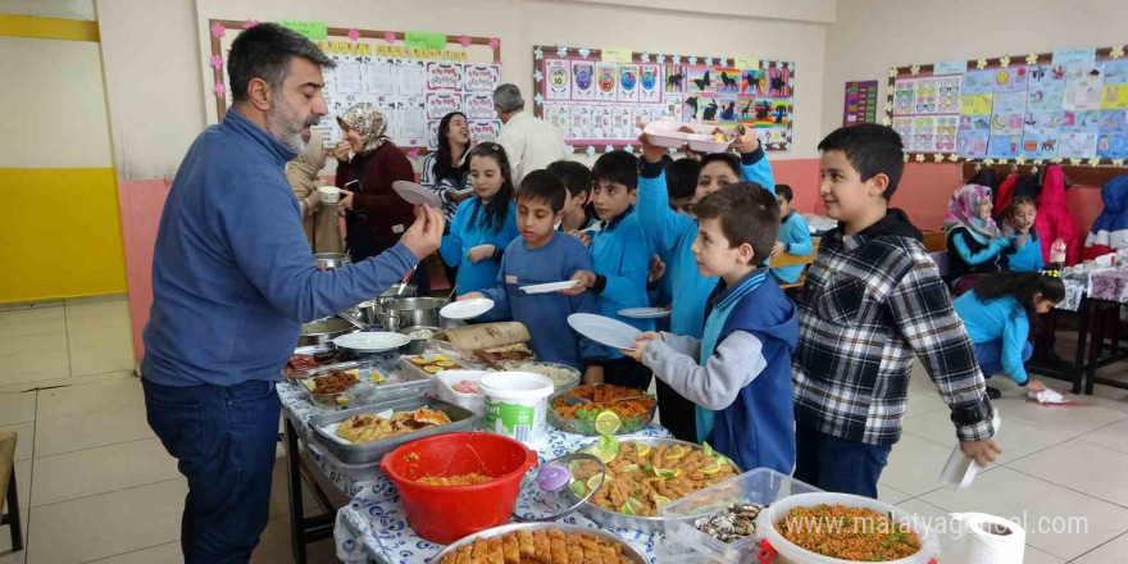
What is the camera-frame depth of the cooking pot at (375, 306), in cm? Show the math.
Opposite edges: (350, 319), (415, 284)
Actual size across the view ~ 27.9 cm
Size in the image = sqrt((415 - 350)**2 + (319 - 284)**2) = 74 px
Focal length ~ 730 px
Distance from the camera = focal length * actual size / size in the image = 730 * 27.9 / 74 = 275.2 cm
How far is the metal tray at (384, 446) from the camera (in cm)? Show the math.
Opposite edges: (319, 444), (478, 417)
Actual size across the view ~ 35.3 cm
Size in the image = sqrt((478 - 319)**2 + (444 - 417)**2) = 161 px
Distance from the camera = focal length * actual size / size in the image = 730 * 35.3 / 161 = 160.1 cm
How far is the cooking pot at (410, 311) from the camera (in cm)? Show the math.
Opposite edges: (380, 305), (447, 300)
Actual size across the view ~ 24.5 cm
Size in the image = sqrt((447 - 380)**2 + (305 - 300)**2) = 67 px
Distance from the camera = focal length * actual size / size in the image = 730 * 24.5 / 67 = 266.9 cm
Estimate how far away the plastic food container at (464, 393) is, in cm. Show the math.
Opposite edges: (436, 394), (483, 394)
Actual size across the view ~ 11.4 cm
Size in the image = 483 - 436 = 47 px
Distance from the camera = focal length * actual size / size in the image = 730 * 11.4 / 47 = 177.1 cm
